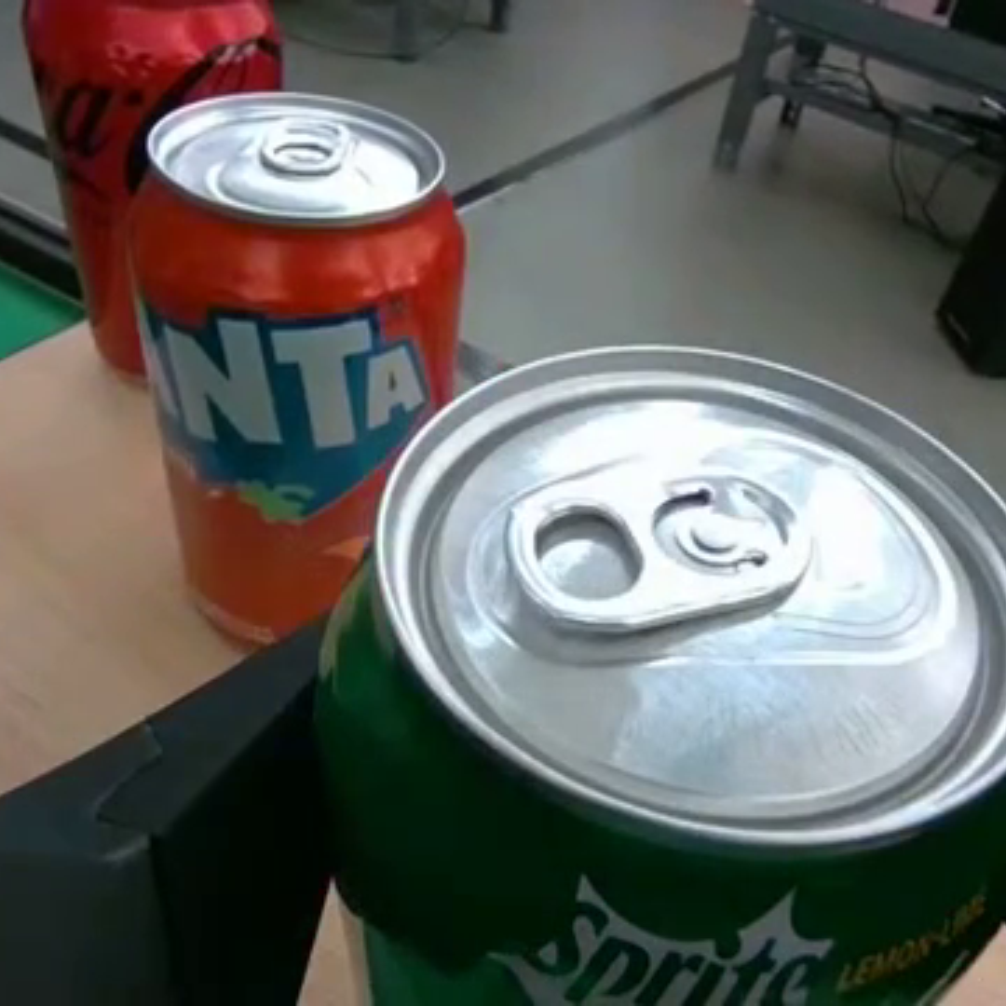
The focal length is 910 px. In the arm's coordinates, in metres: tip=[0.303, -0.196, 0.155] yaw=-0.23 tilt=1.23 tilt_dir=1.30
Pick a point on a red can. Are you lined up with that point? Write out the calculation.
Red can: at (297, 233)
Spot straight below the gripper: (669, 652)
Gap right in the picture ≈ -0.062 m
Gap up in the picture ≈ 0.076 m
Picture right, in the arm's axes = (cos(yaw), sin(yaw)) = (cos(-0.23), sin(-0.23)) = (0.974, -0.228)
Picture up, in the arm's axes = (-sin(yaw), cos(yaw)) = (0.228, 0.974)
Move = gap right × picture right + gap up × picture up = -0.062 × (0.974, -0.228) + 0.076 × (0.228, 0.974) = (-0.043, 0.088) m
Target = tip + move = (0.303, -0.196) + (-0.043, 0.088) = (0.260, -0.108) m
Length of the move = √((-0.043)² + 0.088²) = 0.098 m
Lined up (within 0.02 m)? 0.098 ≥ 0.02, so no
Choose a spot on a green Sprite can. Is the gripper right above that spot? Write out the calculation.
Green Sprite can: at (688, 658)
Spot straight below the gripper: (669, 652)
Gap right in the picture ≈ -0.006 m (as if seen from straight overhead; perspective puts the point's pixel right of the landing spot)
Gap up in the picture ≈ -0.026 m
Picture right, in the arm's axes = (cos(yaw), sin(yaw)) = (cos(-0.23), sin(-0.23)) = (0.974, -0.228)
Picture up, in the arm's axes = (-sin(yaw), cos(yaw)) = (0.228, 0.974)
Move = gap right × picture right + gap up × picture up = -0.006 × (0.974, -0.228) + (-0.026) × (0.228, 0.974) = (-0.012, -0.024) m
Target = tip + move = (0.303, -0.196) + (-0.012, -0.024) = (0.291, -0.220) m
Length of the move = √((-0.012)² + (-0.024)²) = 0.027 m
Lined up (within 0.02 m)? 0.027 ≥ 0.02, so no
